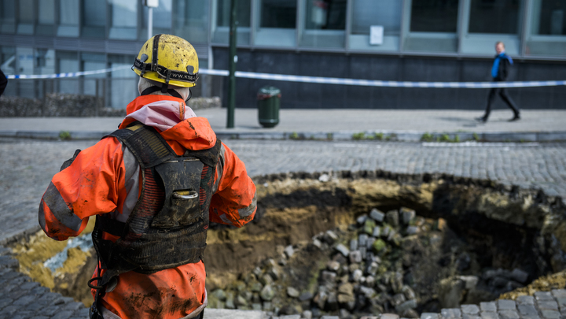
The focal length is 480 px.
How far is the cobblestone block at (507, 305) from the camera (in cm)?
359.5
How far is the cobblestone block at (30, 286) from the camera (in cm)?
368.8
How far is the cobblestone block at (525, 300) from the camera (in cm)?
366.6
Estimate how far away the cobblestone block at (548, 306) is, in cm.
355.5
